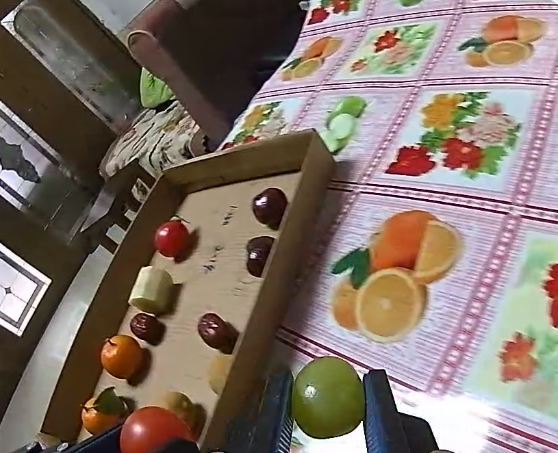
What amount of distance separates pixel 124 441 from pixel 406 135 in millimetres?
283

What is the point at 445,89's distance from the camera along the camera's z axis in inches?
12.51

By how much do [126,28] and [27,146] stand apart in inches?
47.21

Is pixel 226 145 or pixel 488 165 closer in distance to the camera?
pixel 488 165

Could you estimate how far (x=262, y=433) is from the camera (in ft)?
0.279

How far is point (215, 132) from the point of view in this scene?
5.118 feet

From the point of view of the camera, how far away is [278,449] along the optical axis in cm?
8.1

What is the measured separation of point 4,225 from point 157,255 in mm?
2868

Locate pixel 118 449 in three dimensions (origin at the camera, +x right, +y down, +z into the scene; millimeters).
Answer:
(-80, 104, 172)

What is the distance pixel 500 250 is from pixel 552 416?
0.096 meters

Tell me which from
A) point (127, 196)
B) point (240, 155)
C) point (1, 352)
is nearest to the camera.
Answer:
point (240, 155)

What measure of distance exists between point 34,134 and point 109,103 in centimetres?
67.4

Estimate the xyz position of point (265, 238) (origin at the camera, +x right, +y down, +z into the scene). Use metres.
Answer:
(-0.010, 0.008, 0.297)

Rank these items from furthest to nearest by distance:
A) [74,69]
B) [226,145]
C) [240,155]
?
[74,69] → [226,145] → [240,155]

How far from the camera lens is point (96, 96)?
119.04 inches

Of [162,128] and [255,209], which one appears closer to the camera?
[255,209]

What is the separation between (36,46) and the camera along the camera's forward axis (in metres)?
2.586

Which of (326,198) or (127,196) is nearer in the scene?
(326,198)

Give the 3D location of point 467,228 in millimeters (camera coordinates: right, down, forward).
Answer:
(110, 0, 229)

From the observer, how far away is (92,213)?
1.873 m

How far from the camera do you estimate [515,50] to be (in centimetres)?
29.6

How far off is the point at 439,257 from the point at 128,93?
3.461 meters

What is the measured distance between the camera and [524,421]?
146 millimetres
